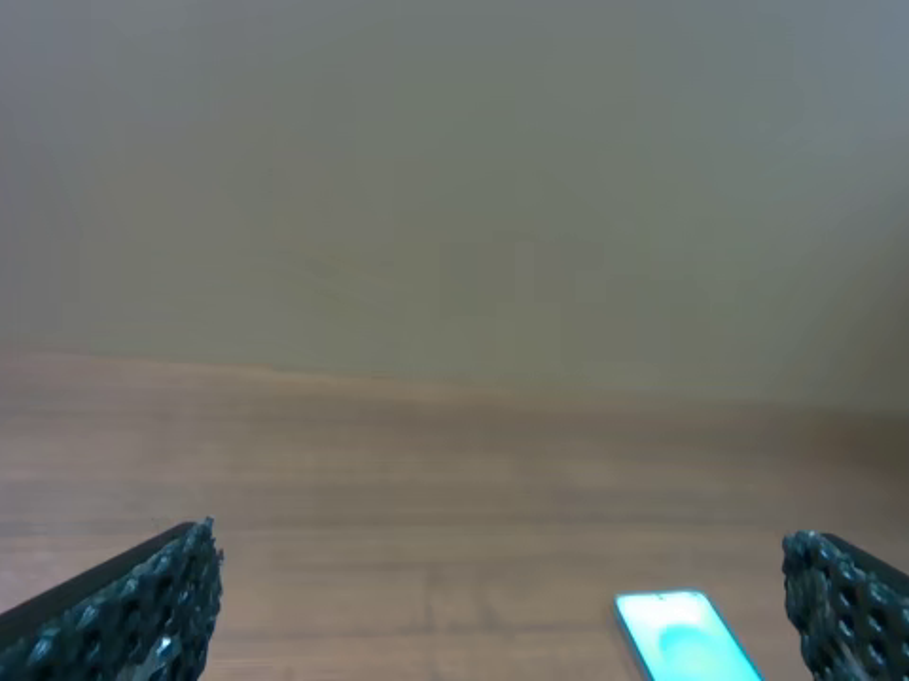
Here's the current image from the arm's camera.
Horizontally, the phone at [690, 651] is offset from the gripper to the right.
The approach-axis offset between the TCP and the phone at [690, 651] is 18 centimetres.
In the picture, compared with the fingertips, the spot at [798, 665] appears lower.
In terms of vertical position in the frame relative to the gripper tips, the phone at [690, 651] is further down.
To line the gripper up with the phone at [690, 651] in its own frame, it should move 11 centimetres to the right and 26 centimetres down.
